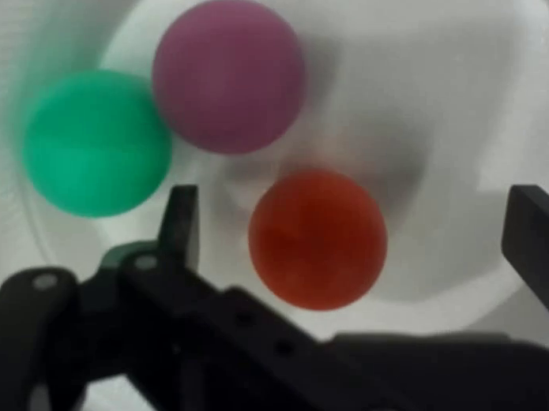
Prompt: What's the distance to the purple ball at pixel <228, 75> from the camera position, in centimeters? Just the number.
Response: 14.0

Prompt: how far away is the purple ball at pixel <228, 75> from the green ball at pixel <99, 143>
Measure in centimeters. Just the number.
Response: 4.1

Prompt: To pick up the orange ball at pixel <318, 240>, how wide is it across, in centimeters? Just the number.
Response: 4.2

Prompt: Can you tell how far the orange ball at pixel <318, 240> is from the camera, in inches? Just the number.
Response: 6.6

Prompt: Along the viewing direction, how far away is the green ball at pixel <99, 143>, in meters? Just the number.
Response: 0.154

